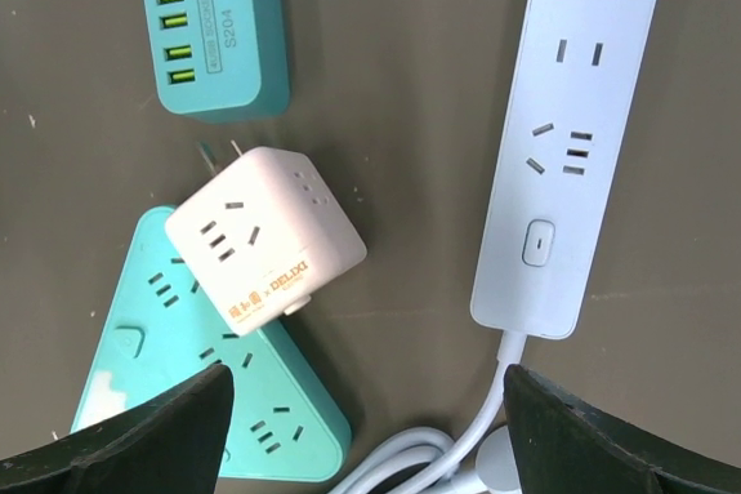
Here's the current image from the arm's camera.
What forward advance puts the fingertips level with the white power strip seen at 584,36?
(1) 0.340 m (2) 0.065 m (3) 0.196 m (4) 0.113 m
4
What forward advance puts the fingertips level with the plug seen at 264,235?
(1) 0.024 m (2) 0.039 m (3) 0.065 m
3
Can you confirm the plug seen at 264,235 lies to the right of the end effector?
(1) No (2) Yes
1
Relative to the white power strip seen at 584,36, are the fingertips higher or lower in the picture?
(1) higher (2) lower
2
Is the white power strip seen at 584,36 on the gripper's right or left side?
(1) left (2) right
2
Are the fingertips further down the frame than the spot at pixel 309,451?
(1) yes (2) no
2
